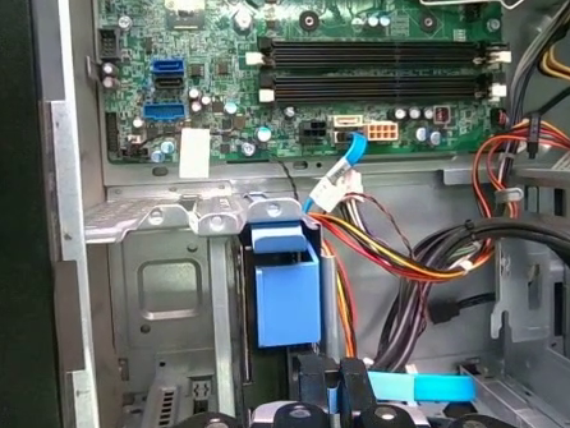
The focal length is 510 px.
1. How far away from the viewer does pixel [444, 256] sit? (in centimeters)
28.7
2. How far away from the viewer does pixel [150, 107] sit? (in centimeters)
28.5
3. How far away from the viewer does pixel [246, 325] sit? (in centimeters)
16.9
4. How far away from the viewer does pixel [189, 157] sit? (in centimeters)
23.7
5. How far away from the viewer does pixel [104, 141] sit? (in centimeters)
29.0
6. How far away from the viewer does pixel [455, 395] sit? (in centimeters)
16.9
